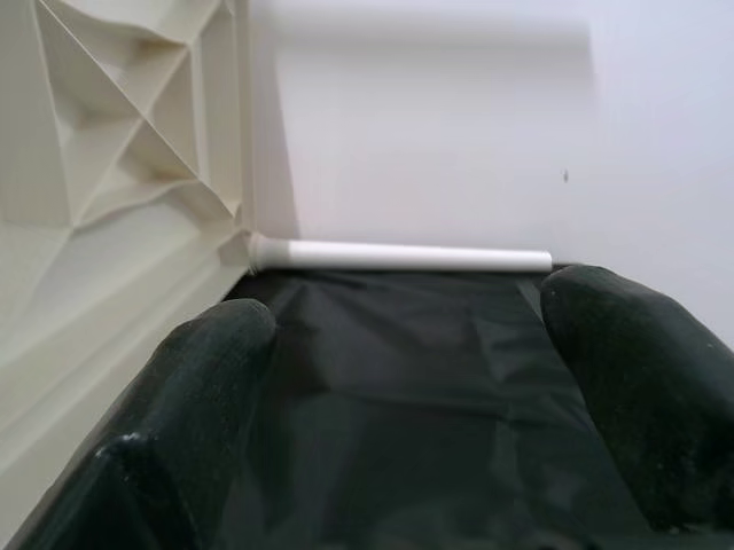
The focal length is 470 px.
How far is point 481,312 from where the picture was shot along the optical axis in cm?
50.6

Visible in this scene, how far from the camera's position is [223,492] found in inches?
2.83

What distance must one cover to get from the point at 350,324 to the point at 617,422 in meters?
0.387

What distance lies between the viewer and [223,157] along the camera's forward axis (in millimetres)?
497

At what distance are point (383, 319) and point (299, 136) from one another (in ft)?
0.911

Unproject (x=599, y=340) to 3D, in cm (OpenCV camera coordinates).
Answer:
(4.0, 1.2, 7.8)

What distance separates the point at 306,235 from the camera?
0.646 metres

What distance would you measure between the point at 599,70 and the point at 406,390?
0.471 meters

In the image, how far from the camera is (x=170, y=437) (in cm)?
6.0

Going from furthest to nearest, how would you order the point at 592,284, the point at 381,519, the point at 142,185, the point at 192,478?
the point at 142,185 > the point at 381,519 > the point at 592,284 > the point at 192,478

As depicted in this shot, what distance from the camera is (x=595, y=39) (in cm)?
54.9

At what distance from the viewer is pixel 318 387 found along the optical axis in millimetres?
334

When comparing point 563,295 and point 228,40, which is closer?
point 563,295

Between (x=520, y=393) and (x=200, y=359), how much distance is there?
0.309 m

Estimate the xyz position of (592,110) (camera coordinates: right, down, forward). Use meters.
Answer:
(0.283, -0.196, 0.572)

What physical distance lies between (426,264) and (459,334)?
0.187 m

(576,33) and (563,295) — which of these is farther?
(576,33)

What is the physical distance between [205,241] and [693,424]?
45.2cm

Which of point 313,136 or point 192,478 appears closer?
point 192,478

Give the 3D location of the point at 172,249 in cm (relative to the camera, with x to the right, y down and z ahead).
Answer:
(-16.1, -1.6, 38.6)

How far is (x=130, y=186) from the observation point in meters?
0.306

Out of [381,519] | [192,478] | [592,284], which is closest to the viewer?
[192,478]

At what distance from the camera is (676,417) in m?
0.062
